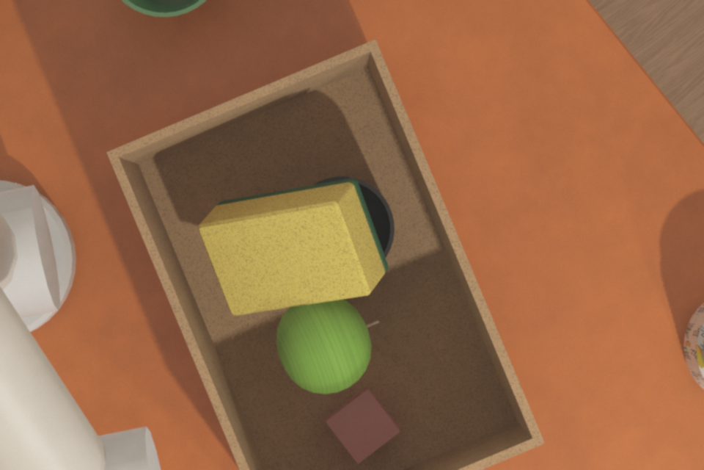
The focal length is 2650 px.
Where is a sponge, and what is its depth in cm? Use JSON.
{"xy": [293, 247], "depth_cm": 185.4}
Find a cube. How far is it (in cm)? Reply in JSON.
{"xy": [362, 424], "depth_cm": 194.8}
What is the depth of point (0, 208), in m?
1.860
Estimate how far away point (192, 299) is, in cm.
196.0
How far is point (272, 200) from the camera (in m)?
1.870
